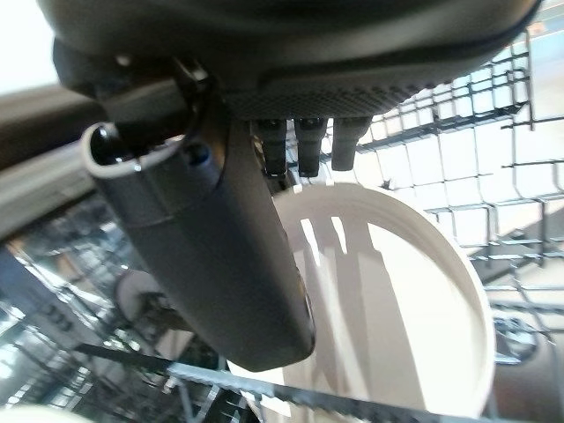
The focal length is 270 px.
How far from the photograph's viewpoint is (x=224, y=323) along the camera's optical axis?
0.278 feet

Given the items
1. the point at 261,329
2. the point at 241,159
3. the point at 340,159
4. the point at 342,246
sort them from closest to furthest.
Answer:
1. the point at 241,159
2. the point at 261,329
3. the point at 340,159
4. the point at 342,246

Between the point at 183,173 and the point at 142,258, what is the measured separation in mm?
31

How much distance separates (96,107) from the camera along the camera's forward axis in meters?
0.191

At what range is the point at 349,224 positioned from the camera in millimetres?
207

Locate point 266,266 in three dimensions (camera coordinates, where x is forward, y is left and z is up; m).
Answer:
(0.078, 0.005, -0.014)

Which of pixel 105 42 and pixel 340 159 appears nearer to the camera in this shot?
pixel 105 42

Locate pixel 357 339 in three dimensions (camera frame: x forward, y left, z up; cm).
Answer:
(18.5, -5.2, -8.2)

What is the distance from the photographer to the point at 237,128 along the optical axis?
0.063 m

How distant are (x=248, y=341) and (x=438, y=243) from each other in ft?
0.478

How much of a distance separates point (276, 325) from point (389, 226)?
0.448 ft

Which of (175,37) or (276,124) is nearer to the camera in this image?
(175,37)

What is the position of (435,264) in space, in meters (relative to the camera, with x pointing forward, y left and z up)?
(0.182, -0.104, -0.030)

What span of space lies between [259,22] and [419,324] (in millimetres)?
191

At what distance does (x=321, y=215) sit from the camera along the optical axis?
0.214 m

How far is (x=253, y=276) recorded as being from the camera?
0.248ft

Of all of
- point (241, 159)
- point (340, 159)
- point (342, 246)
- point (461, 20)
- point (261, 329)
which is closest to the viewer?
point (461, 20)

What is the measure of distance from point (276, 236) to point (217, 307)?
0.027 m

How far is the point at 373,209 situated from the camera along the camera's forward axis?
0.195 meters

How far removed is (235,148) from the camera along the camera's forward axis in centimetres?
6.1

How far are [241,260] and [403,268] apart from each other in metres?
0.155

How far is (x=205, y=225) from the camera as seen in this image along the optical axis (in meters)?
0.060
